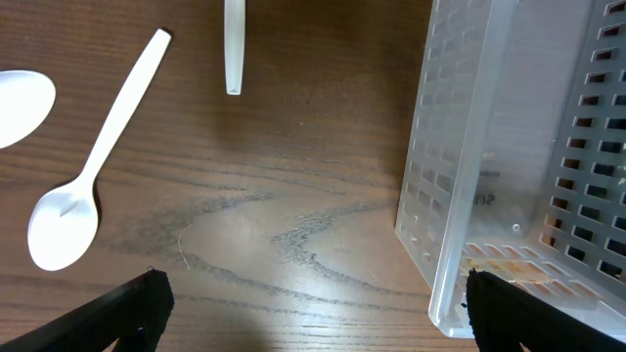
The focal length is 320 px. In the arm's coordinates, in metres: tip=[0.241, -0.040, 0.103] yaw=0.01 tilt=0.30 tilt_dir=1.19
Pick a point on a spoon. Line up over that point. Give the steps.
Spoon: pixel (26, 87)
Spot straight below the gripper: (293, 195)
Offset right in the picture ≈ -0.151 m
Offset up in the picture ≈ 0.066 m
Picture right, in the arm's axes = (cos(yaw), sin(yaw)) = (cos(0.01), sin(0.01)) = (1.000, 0.010)
Picture up, in the arm's axes = (-sin(yaw), cos(yaw)) = (-0.010, 1.000)
Move = offset right * picture right + offset up * picture up = -0.151 * (1.000, 0.010) + 0.066 * (-0.010, 1.000) = (-0.152, 0.064) m
New position = tip + move = (0.241, -0.040) + (-0.152, 0.064) = (0.089, 0.024) m
Length of the move = sqrt((-0.152)^2 + 0.064^2) = 0.165 m
Lined up already (within 0.02 m)? 0.165 >= 0.02, so no
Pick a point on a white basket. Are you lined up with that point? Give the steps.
White basket: pixel (512, 211)
Spot straight below the gripper: (293, 195)
Offset right in the picture ≈ 0.155 m
Offset up in the picture ≈ -0.014 m
Picture right, in the arm's axes = (cos(yaw), sin(yaw)) = (cos(0.01), sin(0.01)) = (1.000, 0.010)
Picture up, in the arm's axes = (-sin(yaw), cos(yaw)) = (-0.010, 1.000)
Move = offset right * picture right + offset up * picture up = 0.155 * (1.000, 0.010) + (-0.014) * (-0.010, 1.000) = (0.155, -0.012) m
New position = tip + move = (0.241, -0.040) + (0.155, -0.012) = (0.396, -0.052) m
Length of the move = sqrt(0.155^2 + (-0.012)^2) = 0.155 m
Lined up (within 0.02 m)? 0.155 >= 0.02, so no
